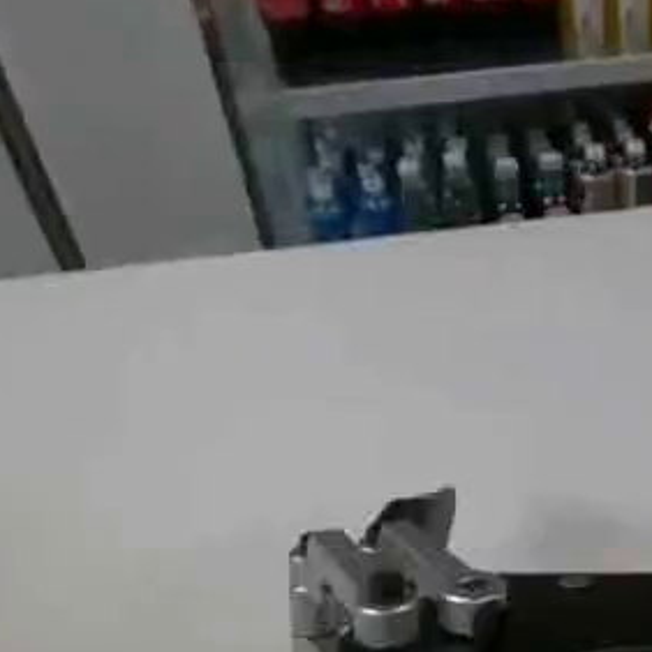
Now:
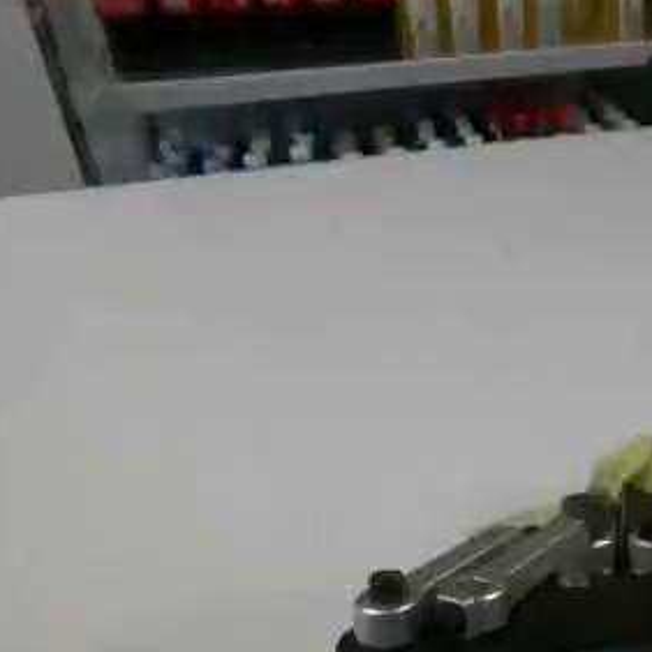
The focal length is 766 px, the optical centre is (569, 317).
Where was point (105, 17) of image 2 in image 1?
[269, 21]
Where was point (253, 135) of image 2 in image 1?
[407, 136]
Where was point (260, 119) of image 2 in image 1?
[415, 118]
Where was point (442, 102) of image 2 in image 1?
[601, 102]
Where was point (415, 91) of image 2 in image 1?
[574, 93]
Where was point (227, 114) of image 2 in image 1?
[384, 116]
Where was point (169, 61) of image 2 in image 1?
[330, 64]
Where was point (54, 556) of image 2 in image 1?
out of view
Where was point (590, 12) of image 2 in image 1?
out of view
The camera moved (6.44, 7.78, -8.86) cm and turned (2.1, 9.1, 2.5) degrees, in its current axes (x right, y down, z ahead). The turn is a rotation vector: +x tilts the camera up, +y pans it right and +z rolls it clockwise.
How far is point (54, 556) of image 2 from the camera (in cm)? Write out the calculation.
Same point in image 1: out of view, so can't triangulate
Depth: about 24.7 cm
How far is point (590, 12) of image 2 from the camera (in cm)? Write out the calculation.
Same point in image 1: out of view, so can't triangulate
Depth: about 132.5 cm
